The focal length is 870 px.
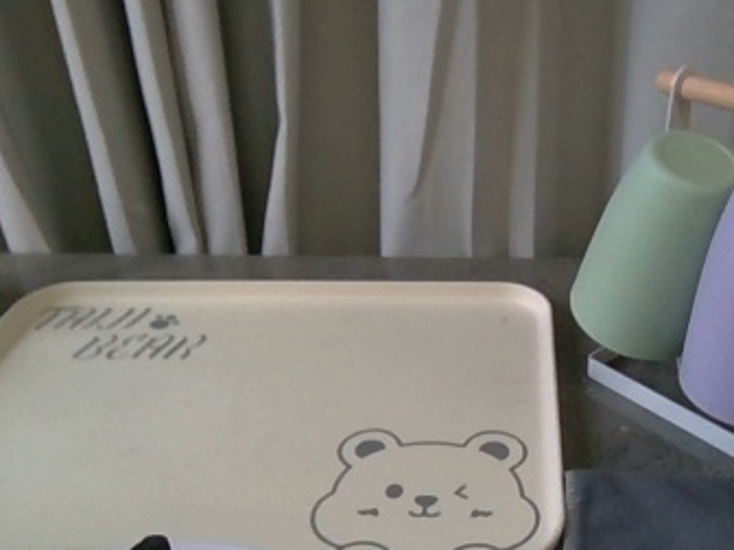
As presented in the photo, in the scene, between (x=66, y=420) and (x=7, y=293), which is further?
(x=7, y=293)

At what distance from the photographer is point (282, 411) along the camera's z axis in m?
0.52

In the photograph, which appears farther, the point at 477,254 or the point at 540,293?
the point at 477,254

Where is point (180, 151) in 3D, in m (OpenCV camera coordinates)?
(-0.138, -0.090, 0.684)

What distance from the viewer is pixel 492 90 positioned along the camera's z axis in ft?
2.02

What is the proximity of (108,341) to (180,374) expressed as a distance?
0.242ft

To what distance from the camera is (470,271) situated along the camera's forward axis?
0.67m

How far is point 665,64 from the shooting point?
1.915 ft

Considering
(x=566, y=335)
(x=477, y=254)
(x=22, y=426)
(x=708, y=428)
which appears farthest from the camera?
(x=477, y=254)

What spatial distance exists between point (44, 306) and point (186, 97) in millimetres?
184

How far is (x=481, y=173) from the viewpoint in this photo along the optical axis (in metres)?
0.65

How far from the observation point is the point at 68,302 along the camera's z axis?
66.9cm

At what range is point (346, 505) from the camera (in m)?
0.45

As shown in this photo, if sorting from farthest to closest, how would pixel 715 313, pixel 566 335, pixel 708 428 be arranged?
pixel 566 335
pixel 708 428
pixel 715 313

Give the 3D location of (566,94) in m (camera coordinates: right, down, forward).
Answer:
(0.145, -0.130, 0.634)

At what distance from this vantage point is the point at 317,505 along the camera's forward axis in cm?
44.7

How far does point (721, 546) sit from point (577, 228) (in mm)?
352

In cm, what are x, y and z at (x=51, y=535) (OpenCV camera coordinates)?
(-15.9, 13.2, 44.6)

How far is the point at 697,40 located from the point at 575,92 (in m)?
0.10

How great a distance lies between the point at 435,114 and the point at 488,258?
0.13 meters

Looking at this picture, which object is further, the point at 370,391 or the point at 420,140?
the point at 420,140

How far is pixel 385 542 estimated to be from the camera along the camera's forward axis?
16.43 inches

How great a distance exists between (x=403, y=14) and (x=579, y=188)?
191 millimetres
